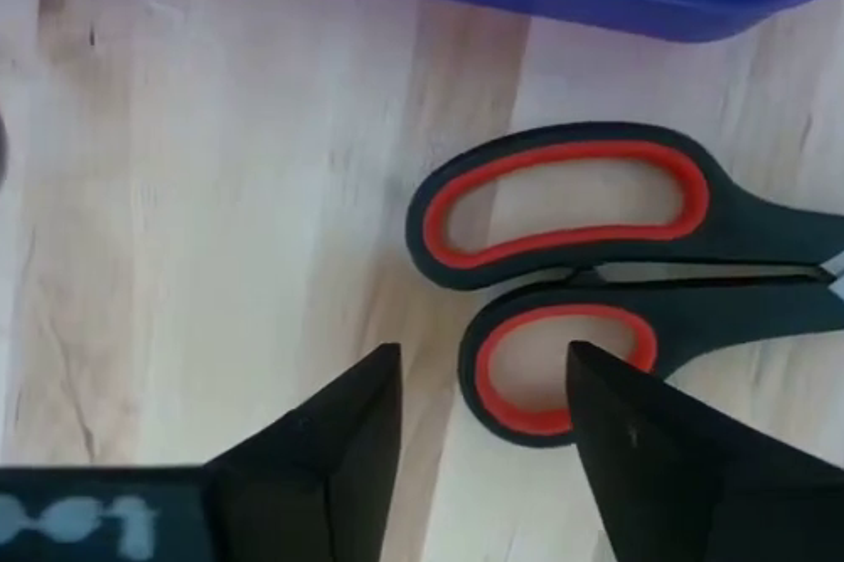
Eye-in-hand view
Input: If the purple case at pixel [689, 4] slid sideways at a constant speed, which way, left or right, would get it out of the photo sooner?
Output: right
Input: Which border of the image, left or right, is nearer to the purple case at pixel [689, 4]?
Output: right
